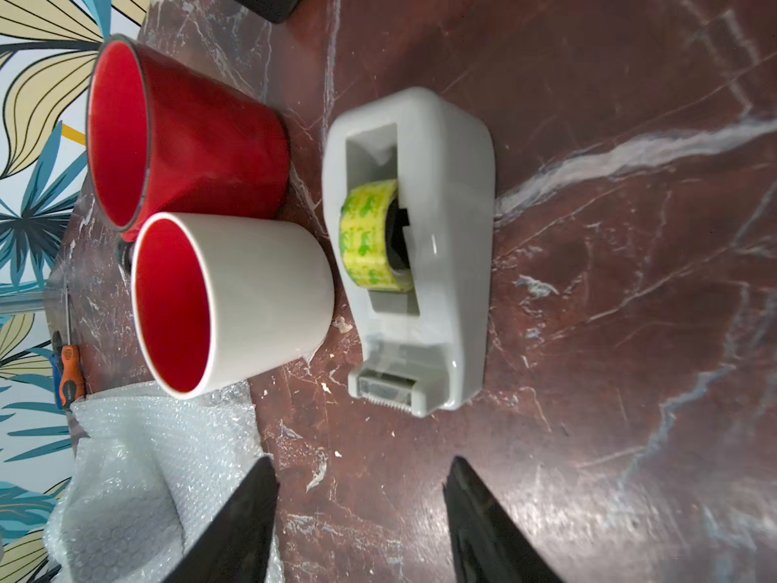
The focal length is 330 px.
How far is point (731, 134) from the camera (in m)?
0.100
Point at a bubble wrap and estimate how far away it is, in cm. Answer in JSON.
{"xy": [167, 454], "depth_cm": 34.4}
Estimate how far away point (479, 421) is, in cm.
15.3
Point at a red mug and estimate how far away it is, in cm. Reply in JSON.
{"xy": [187, 144], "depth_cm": 15.7}
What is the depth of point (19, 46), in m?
0.323
